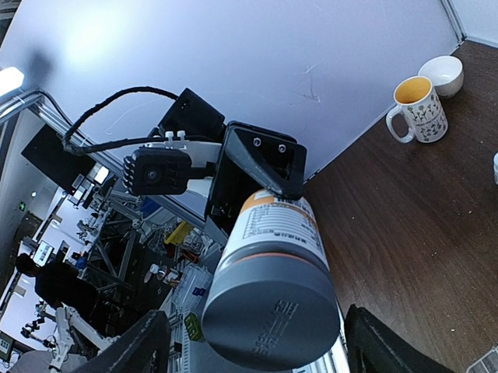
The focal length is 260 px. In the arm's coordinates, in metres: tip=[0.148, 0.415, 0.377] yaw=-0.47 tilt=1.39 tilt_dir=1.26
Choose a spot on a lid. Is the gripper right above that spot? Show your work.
Lid: pixel (270, 318)
Going straight down, the gripper lands at: (257, 325)
Error right in the image ≈ 0.014 m
Error up in the image ≈ -0.003 m
Image right, in the arm's axes = (cos(yaw), sin(yaw)) = (cos(-0.47), sin(-0.47)) = (0.892, -0.453)
Image up, in the arm's axes = (-sin(yaw), cos(yaw)) = (0.453, 0.892)
Move = error right · image right + error up · image up = 0.014 · (0.892, -0.453) + (-0.003) · (0.453, 0.892) = (0.011, -0.009) m
Target = tip + move = (0.148, 0.415) + (0.011, -0.009) = (0.159, 0.406) m
Length of the move = √(0.011² + (-0.009)²) = 0.014 m
Lined up (within 0.02 m)? 0.014 < 0.02, so yes
